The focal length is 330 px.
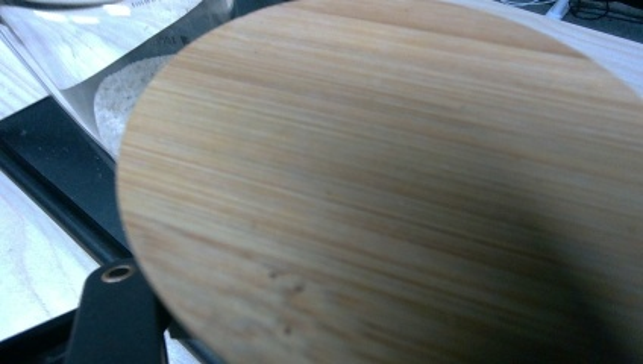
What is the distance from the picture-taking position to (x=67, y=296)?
12.7cm

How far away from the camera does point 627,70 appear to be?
0.732 ft

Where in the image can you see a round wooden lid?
[395,188]

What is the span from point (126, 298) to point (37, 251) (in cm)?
10.8

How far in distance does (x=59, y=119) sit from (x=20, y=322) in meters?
0.096

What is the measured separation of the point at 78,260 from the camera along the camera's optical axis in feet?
0.446

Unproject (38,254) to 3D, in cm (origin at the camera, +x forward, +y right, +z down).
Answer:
(13.7, -11.8, 3.0)

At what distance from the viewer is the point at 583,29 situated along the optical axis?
0.253 metres

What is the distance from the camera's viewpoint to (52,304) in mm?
125

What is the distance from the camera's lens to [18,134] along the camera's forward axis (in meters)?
0.158

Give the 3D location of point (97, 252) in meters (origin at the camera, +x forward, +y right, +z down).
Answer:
(0.127, -0.087, 0.028)

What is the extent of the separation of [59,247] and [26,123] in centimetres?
7.1

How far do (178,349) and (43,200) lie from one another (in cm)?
9.1

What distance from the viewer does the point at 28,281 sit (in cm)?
13.0

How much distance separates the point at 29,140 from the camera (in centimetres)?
15.6
